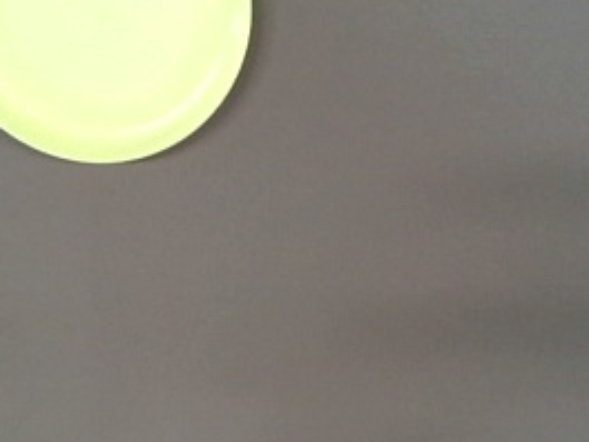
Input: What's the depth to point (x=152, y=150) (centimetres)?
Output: It's 53.5 centimetres away.
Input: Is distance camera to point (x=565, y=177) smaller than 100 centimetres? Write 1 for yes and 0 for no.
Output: 1
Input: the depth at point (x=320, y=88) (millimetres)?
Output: The camera is 539 millimetres from point (x=320, y=88).
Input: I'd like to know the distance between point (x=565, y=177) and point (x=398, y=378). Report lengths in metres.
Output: Estimated: 0.174 metres.
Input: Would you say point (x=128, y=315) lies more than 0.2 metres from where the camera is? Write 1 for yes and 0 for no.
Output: 1
